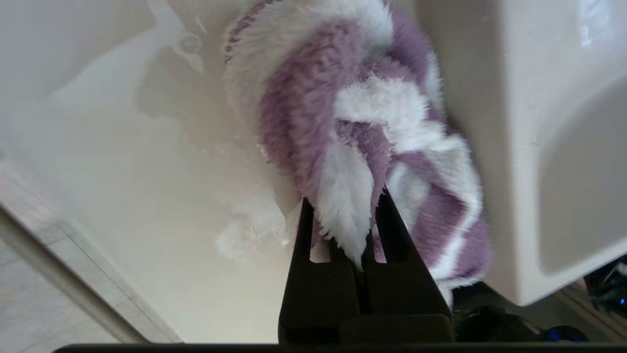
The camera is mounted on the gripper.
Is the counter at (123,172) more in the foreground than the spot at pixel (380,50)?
no
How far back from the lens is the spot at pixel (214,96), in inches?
6.3 inches
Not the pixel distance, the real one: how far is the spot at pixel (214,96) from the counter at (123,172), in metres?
0.064 metres
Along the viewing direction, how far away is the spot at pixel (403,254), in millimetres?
88 millimetres
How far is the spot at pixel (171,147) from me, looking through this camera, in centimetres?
16.5 centimetres
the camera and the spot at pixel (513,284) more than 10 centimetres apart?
yes
